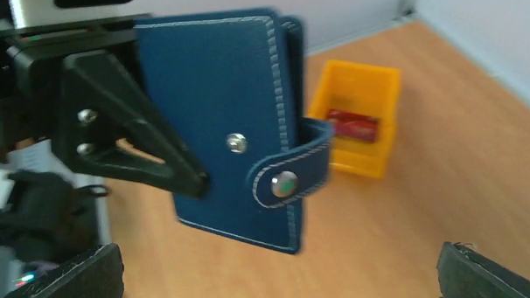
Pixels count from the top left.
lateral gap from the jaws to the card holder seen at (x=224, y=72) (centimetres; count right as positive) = -2.1
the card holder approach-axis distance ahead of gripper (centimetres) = 5.7
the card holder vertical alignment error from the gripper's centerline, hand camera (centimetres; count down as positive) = -3.9
